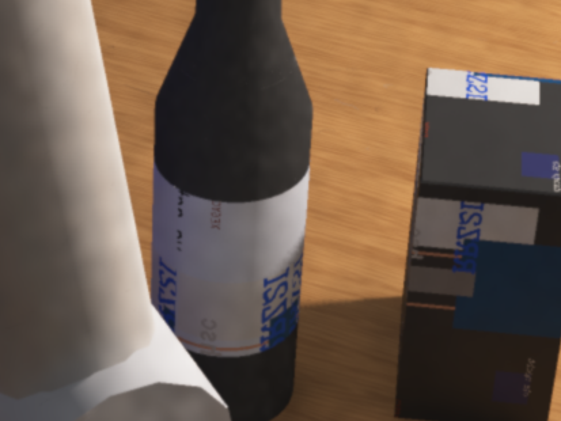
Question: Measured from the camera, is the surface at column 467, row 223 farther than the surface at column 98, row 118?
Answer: Yep

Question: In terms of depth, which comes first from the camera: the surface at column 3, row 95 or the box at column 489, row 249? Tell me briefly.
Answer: It's the surface at column 3, row 95.

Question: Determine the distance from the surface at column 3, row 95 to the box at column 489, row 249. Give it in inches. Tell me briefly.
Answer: 10.7 inches or so.

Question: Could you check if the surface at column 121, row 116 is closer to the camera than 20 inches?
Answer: Nope

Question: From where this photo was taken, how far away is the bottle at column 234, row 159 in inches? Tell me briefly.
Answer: About 30.1 inches from the camera.

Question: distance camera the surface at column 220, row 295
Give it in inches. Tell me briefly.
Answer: Depth: 31.6 inches.

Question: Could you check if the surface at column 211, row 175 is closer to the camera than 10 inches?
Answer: Nope

